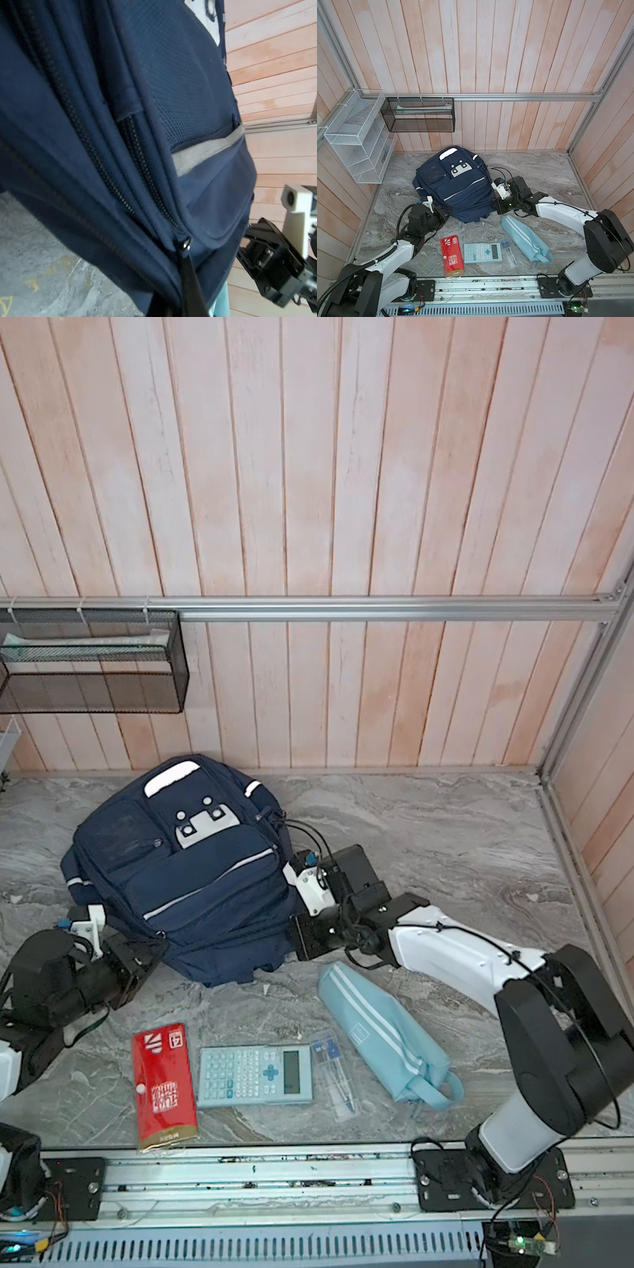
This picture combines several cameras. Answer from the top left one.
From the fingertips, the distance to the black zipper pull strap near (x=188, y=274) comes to 20 mm.
